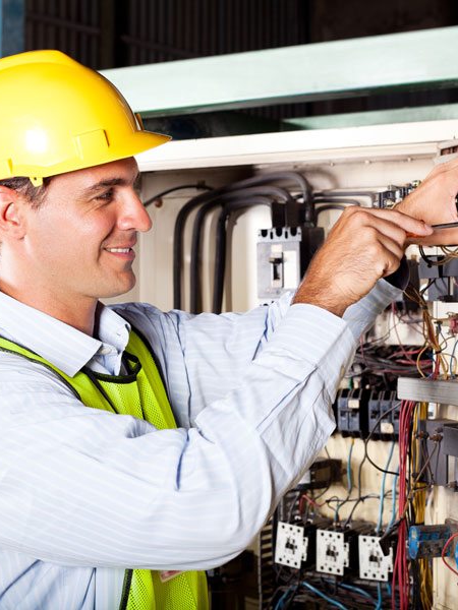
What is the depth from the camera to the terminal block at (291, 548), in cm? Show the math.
Opposite edges: (293, 523), (293, 568)
True size parallel to the image plane ≈ 11.6 cm
Size in the image = 568 - 523 = 45 px
Focal length ≈ 870 px
Distance = focal length · true size / size in the image = 870 · 11.6 / 45 = 224.3 cm
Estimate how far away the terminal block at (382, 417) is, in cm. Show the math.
Opposite edges: (384, 390), (384, 438)
True size parallel to the image plane ≈ 11.5 cm
Size in the image = 438 - 390 = 48 px
Distance = focal length · true size / size in the image = 870 · 11.5 / 48 = 208.4 cm
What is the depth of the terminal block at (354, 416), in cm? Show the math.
Opposite edges: (352, 388), (353, 437)
True size parallel to the image plane ≈ 11.9 cm
Size in the image = √((353 - 352)² + (437 - 388)²) = 49 px
Distance = focal length · true size / size in the image = 870 · 11.9 / 49 = 211.3 cm
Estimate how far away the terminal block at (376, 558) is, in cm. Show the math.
Opposite edges: (375, 535), (375, 581)
True size parallel to the image plane ≈ 11.2 cm
Size in the image = 581 - 535 = 46 px
Distance = focal length · true size / size in the image = 870 · 11.2 / 46 = 211.8 cm
